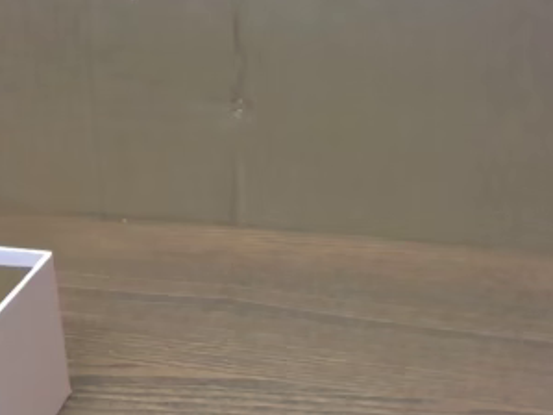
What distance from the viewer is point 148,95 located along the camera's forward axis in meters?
0.602

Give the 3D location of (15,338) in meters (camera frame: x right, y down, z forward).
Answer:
(-0.136, 0.068, 0.298)

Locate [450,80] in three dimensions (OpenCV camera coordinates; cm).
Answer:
(15.7, -11.5, 57.2)

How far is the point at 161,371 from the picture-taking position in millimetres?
410

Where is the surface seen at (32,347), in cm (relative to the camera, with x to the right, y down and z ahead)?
(-13.6, 7.7, 31.8)

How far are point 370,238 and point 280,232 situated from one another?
0.094 metres

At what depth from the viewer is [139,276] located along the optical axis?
53.5 centimetres

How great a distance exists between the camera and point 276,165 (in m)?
0.616

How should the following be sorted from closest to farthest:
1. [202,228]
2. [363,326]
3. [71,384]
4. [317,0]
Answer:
[71,384] < [363,326] < [317,0] < [202,228]

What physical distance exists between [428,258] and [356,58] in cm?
20.4

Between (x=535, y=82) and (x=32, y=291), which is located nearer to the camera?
(x=32, y=291)

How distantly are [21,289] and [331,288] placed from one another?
29.7cm

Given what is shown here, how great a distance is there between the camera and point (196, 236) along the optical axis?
2.040ft

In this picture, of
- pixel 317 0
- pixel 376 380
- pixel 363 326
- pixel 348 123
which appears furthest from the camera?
pixel 348 123

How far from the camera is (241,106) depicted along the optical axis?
0.598m

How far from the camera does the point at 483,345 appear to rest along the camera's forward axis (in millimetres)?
464

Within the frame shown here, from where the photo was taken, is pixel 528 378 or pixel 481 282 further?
pixel 481 282

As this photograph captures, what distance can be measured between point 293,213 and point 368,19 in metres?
0.202

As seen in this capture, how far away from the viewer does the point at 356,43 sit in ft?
1.860

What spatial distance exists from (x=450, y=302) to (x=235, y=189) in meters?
0.241

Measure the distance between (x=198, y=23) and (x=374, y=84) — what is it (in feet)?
0.572

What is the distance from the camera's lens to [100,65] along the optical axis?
594 mm

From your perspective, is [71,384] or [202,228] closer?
[71,384]
